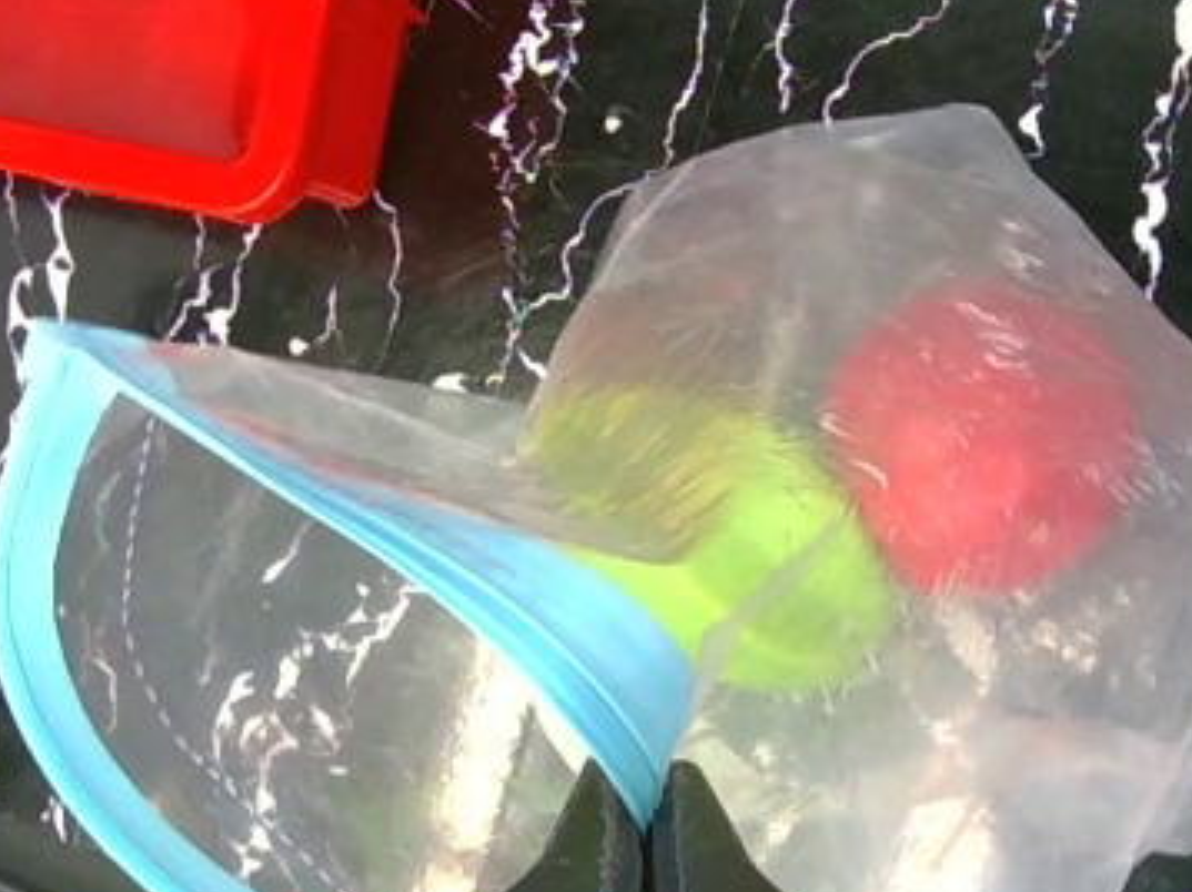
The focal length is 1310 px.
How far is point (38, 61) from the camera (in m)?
0.44
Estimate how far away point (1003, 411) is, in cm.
36.3
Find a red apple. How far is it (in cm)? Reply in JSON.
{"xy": [977, 404], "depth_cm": 36.4}
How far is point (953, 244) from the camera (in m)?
0.37
